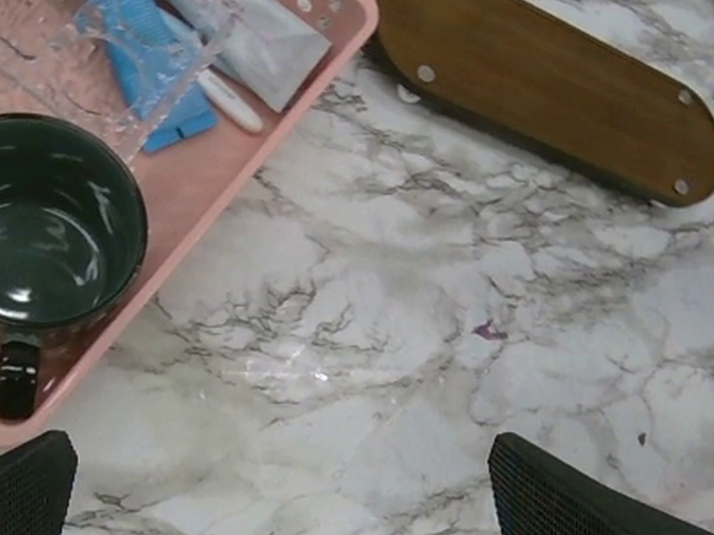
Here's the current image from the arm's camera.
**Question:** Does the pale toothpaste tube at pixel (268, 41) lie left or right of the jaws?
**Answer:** Left

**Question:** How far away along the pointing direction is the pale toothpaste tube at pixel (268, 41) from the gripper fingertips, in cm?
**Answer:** 30.9 cm

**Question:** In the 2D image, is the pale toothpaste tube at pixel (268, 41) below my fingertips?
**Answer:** No

